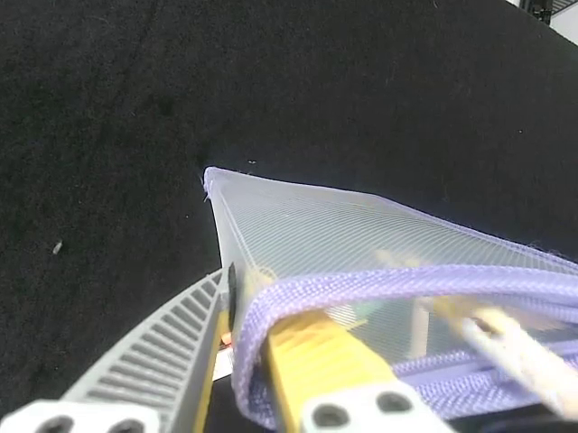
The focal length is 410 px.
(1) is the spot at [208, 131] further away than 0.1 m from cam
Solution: Yes
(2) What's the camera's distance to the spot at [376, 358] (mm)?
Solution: 91 mm
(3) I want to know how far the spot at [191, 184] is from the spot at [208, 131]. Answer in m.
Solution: 0.040 m
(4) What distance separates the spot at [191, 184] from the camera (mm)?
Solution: 287 mm
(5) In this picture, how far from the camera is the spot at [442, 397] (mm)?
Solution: 128 mm
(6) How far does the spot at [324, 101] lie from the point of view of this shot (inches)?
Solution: 12.4 in
